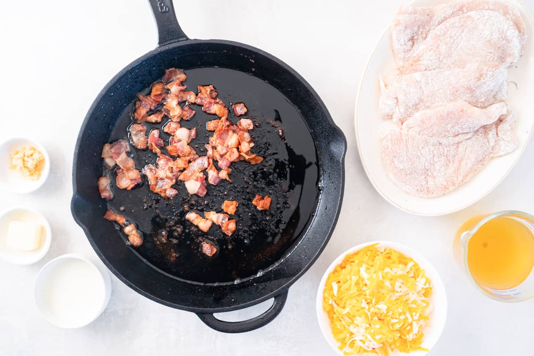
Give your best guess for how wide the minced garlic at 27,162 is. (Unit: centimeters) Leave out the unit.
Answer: 4.4
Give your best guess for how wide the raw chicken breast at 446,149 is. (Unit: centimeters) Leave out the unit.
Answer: 9.6
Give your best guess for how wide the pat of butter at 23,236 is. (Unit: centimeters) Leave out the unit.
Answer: 3.9
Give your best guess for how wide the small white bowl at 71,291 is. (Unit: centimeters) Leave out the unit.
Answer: 9.3
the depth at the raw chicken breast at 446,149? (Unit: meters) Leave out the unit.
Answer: 0.626
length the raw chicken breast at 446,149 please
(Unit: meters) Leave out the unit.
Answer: 0.162
